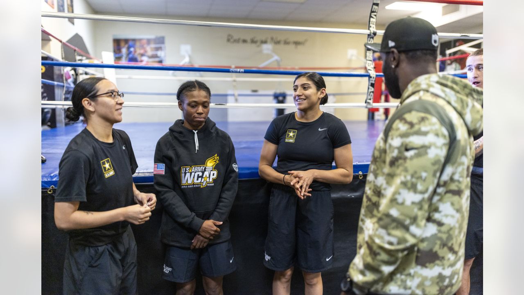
length the black baseball cap please
(Unit: meters)
0.26 metres
Quick one: is the camouflage sleeve at (398,196) under 0.5 metres wide?
yes
Say which is more distant from the camera: the white rope at (233,24) or the camouflage sleeve at (398,196).
the white rope
Give me the range from the camera to the black baseball cap. (Unit: meters)
1.63 metres
Estimate the physical length of the camouflage sleeve at (398,196) from the picture. (Unit: meters)
0.62 metres
